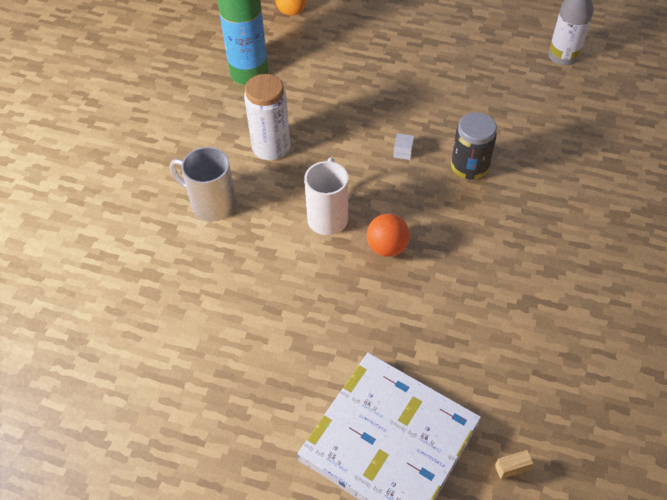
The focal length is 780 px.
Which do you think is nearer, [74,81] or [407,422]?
[407,422]

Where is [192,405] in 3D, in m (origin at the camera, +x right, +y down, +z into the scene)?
(-0.205, 0.226, 1.133)

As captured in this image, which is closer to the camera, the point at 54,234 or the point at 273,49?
the point at 54,234

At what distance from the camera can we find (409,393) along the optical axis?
1106 millimetres

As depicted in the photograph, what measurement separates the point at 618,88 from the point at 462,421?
0.77 metres

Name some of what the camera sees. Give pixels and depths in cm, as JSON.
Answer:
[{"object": "jar", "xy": [268, 117], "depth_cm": 130.1}, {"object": "cube", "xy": [403, 147], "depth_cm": 136.9}]

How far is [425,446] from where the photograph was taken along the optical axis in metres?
1.06

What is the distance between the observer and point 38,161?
1.40 meters

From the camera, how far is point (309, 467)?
107.6 centimetres

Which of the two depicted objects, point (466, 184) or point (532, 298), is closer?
point (532, 298)

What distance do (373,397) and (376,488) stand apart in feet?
0.42

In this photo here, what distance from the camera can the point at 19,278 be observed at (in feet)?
4.14

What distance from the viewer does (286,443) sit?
1.10 metres

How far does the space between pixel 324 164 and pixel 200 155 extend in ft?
0.69

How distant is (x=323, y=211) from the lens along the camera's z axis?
1248 mm

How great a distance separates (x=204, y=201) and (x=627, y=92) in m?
0.82

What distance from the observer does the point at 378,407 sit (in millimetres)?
1094

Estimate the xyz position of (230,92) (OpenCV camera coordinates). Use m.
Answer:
(-0.198, -0.303, 1.497)
